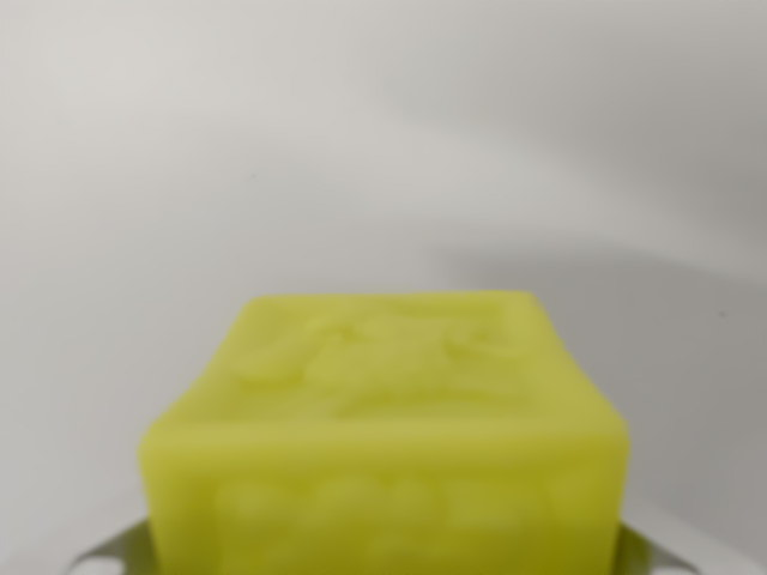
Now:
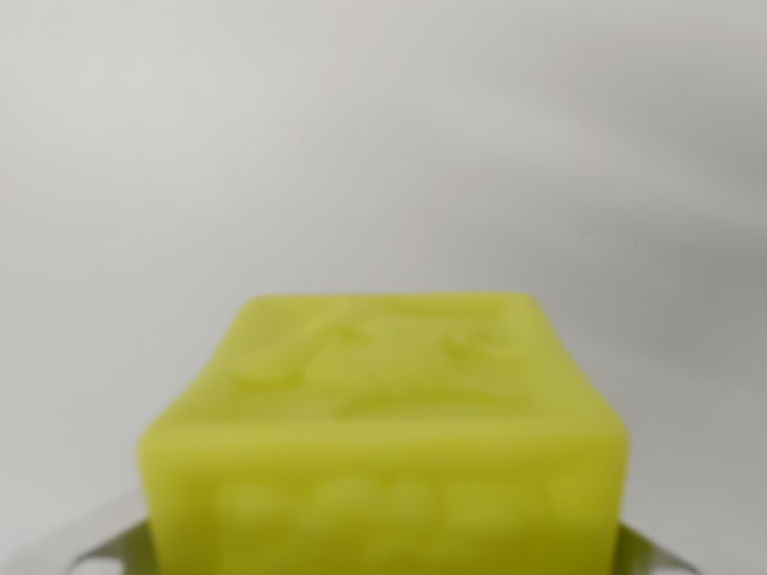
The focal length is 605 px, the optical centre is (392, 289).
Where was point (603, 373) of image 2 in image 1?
[736, 537]
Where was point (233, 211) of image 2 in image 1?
[114, 280]
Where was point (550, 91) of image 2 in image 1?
[672, 71]
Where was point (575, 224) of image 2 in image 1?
[705, 301]
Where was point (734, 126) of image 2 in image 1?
out of view
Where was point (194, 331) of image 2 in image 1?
[61, 472]
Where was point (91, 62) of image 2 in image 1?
out of view
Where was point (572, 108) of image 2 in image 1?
[709, 101]
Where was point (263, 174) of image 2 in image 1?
[162, 217]
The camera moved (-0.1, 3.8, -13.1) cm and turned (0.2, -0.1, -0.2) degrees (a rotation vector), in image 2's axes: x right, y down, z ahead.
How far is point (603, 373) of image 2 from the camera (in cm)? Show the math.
Match in image 1: (736, 537)
Lens distortion: small
Corrected for the turn = (736, 537) rotated by (-0.2, 0.1, 0.2) degrees = (737, 541)
Parallax in y = 541 − 373 = 168 px
Pixels from centre = 541 − 289 = 252 px
Depth = (focal length × move down − pixels from centre × move ahead) ÷ parallax = (605 × 3.8 − 252 × (-13.1)) ÷ 168 = (2299 − (-3301.2)) ÷ 168 = 5600.2 ÷ 168 = 33.3 cm
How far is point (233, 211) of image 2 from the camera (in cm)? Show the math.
Match in image 1: (114, 280)
Lens distortion: small
Corrected for the turn = (114, 280) rotated by (-0.2, 0.1, 0.2) degrees = (115, 281)
Parallax in x = 115 − 233 = -118 px
Pixels from centre = 115 − 392 = -277 px
Depth = (focal length × move right − pixels from centre × move ahead) ÷ parallax = (605 × (-0.1) − (-277) × (-13.1)) ÷ (-118) = (-60.5 − 3628.7) ÷ (-118) = -3689.2 ÷ (-118) = 31.3 cm
